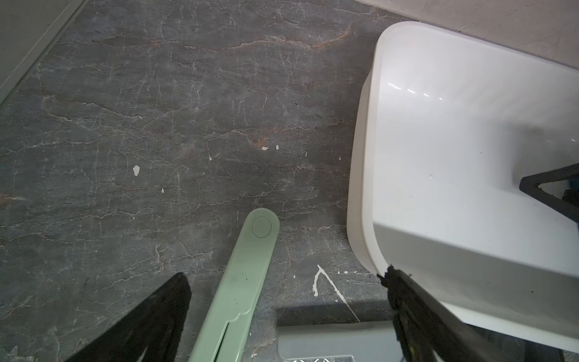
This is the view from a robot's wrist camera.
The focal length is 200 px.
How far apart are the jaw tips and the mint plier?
The mint plier is 7.9 centimetres away.
